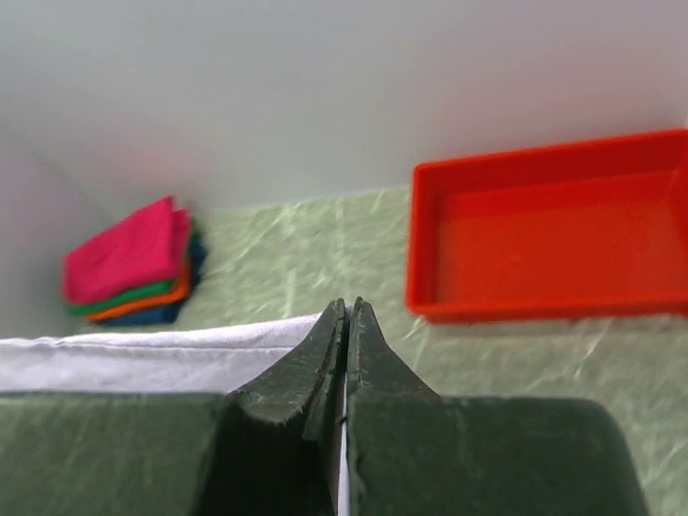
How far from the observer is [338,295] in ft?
2.626

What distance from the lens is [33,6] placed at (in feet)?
2.279

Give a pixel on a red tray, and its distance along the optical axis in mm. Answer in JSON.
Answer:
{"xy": [570, 226], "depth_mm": 722}

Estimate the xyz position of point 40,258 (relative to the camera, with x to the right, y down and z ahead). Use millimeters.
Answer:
(-615, 0, 965)

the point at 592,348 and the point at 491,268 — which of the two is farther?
the point at 491,268

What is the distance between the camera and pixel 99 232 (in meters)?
1.108

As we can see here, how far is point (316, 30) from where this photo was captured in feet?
2.172

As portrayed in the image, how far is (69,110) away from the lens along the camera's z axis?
2.815ft

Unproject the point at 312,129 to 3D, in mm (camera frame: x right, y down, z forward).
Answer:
(-54, -226, 816)

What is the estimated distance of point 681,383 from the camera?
1.816 ft

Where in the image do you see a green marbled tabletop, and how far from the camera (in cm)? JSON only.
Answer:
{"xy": [299, 250], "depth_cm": 88.7}

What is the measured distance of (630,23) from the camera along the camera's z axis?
587 millimetres

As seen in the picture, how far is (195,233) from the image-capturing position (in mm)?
1007

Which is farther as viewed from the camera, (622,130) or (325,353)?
(622,130)

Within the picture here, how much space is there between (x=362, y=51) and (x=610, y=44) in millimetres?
347

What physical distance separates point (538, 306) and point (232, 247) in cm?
60.5

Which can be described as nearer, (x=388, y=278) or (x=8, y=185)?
(x=388, y=278)

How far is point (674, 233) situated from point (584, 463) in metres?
0.789

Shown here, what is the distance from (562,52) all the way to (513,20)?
0.089 m
